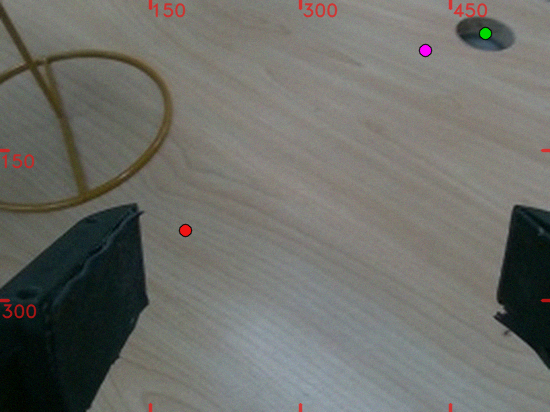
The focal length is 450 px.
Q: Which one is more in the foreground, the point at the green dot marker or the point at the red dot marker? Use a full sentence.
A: In the depth comparison of the point at the green dot marker and the point at the red dot marker, the closer one is the point at the red dot marker.
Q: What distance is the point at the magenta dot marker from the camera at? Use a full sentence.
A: Measured from the camera, the point at the magenta dot marker is 36.5 centimeters away.
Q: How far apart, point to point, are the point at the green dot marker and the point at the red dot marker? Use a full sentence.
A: In the real scene, the point at the green dot marker and the point at the red dot marker are separated by 30.6 centimeters, point to point.
